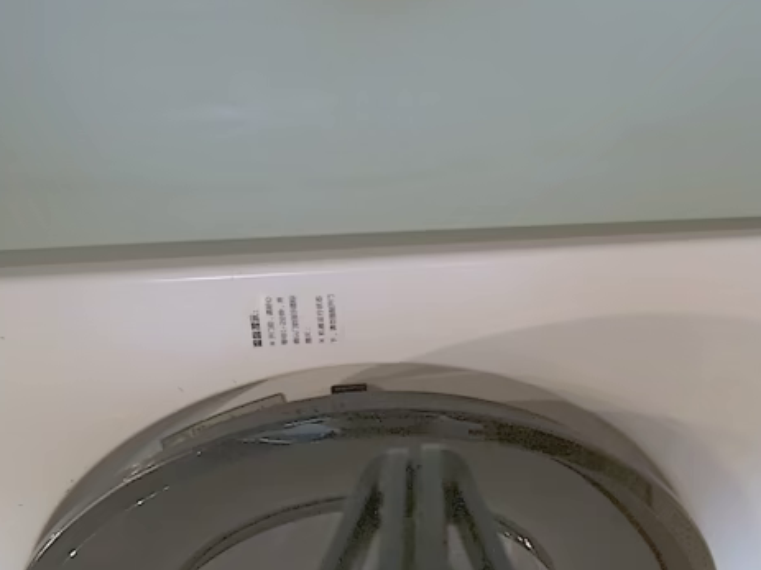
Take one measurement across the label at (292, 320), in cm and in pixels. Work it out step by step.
Physical size ≈ 4.7 cm
Endpoints: (249, 320), (339, 320)
Size in pixels = 339 - 249 = 90 px
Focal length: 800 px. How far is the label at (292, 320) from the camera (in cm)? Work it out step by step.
Depth = focal length × physical size / size in pixels = 800 × 4.7 / 90 = 41.8 cm
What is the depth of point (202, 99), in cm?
35.5
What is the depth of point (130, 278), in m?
0.39
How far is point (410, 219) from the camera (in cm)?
39.9
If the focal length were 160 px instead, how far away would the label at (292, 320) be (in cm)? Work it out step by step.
Depth = focal length × physical size / size in pixels = 160 × 4.7 / 90 = 8.4 cm
